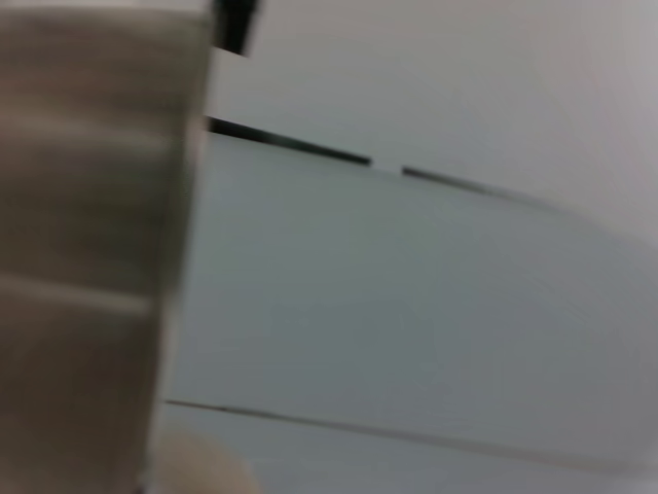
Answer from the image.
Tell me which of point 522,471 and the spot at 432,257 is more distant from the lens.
the spot at 432,257

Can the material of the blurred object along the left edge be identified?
No, it is too blurred to identify the material with certainty, although it looks brownish-grey with lighter bands.

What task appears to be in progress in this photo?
No particular task can be made out from this blurry close-up view.

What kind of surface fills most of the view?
Most of the view is filled by a smooth, pale grey-white surface crossed by thin dark lines or gaps.

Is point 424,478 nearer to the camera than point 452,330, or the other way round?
point 424,478

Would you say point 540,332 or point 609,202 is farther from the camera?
point 609,202

